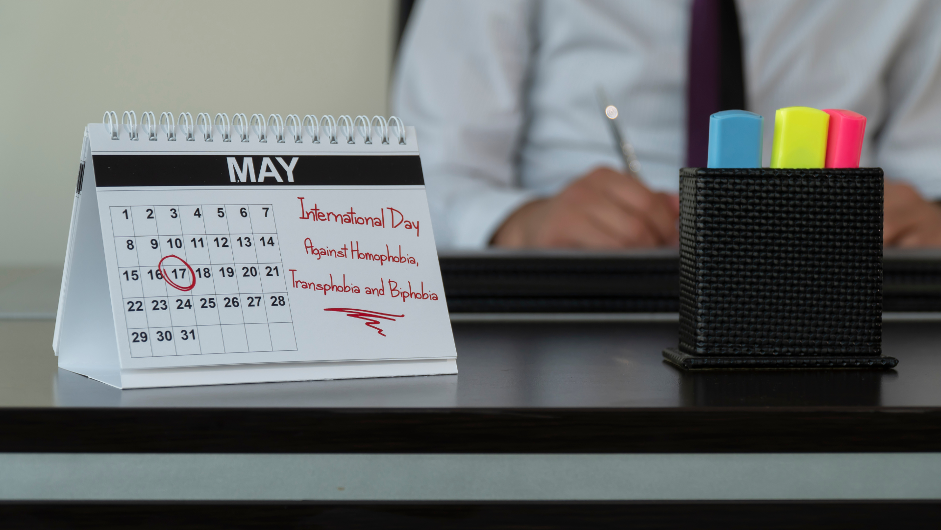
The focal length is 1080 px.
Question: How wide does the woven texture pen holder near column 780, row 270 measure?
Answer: ~3.8 in

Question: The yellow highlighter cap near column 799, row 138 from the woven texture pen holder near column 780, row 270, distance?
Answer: ~2.5 in

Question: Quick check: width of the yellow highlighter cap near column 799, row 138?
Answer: ~1.0 in

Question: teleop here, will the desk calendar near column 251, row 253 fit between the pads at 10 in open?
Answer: yep

